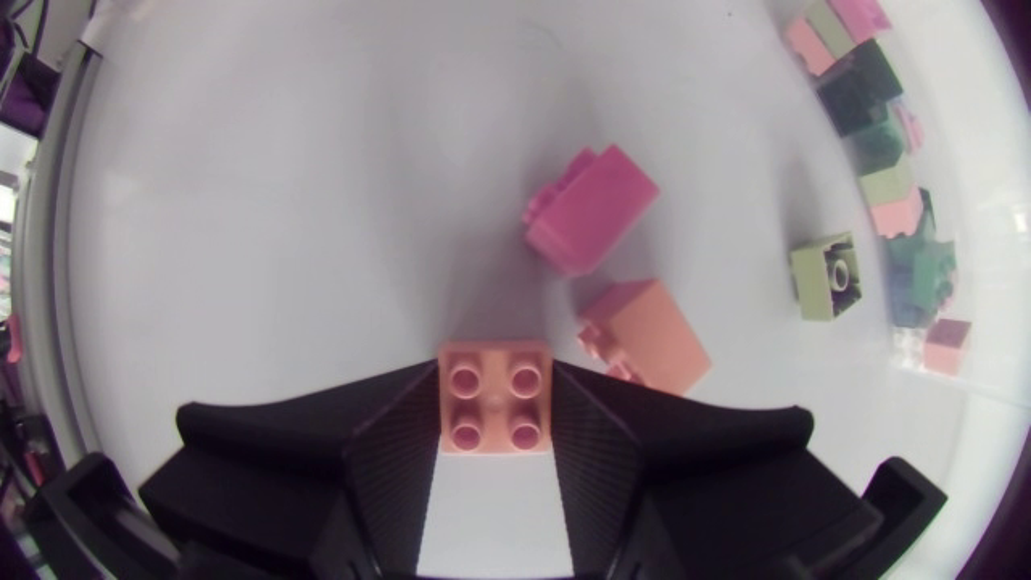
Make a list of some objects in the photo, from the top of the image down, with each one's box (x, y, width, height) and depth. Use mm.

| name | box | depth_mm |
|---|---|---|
| magenta toy brick | [524, 145, 135, 131] | 89 |
| magenta toy brick | [438, 342, 115, 112] | 95 |

